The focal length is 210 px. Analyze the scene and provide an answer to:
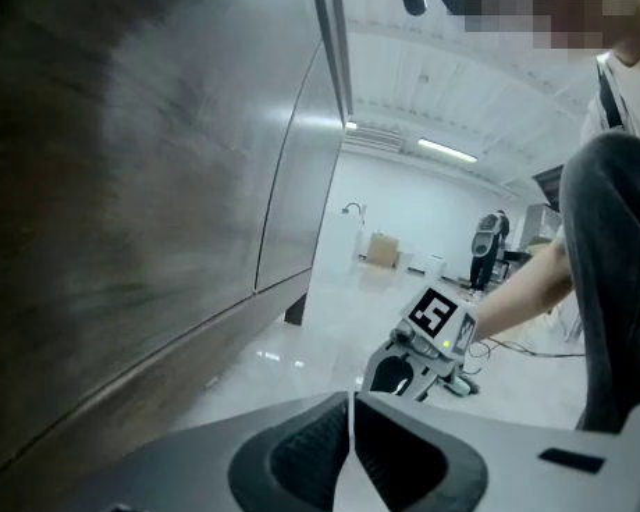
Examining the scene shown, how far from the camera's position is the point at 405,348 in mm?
252

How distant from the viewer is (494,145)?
2.958m

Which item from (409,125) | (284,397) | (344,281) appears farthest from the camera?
(409,125)

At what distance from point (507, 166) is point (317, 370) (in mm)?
5239

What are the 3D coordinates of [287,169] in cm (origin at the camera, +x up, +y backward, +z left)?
(14.8, -35.3, 5.7)

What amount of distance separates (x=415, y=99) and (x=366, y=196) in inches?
95.63

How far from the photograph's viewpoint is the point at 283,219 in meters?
0.394

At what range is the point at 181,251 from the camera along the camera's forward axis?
0.541 feet

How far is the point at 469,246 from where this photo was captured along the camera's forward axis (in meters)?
4.474

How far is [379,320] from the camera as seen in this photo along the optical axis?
959 millimetres

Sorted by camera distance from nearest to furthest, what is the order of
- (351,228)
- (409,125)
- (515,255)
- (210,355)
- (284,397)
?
(210,355)
(284,397)
(351,228)
(515,255)
(409,125)

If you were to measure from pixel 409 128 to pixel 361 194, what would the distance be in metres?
1.847

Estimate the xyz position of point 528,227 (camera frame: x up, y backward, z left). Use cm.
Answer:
(69.2, -285.7, -385.9)

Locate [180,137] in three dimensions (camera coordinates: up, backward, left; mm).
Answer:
(88, -135, 103)

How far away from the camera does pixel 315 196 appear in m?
0.565

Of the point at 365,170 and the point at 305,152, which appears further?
the point at 365,170

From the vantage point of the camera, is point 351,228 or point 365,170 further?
point 365,170

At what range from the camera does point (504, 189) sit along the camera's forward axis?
152.03 inches

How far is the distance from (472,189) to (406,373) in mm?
5816

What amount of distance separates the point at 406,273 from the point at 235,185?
452.3 centimetres

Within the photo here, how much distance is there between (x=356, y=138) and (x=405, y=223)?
89.74 inches

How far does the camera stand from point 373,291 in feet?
5.250
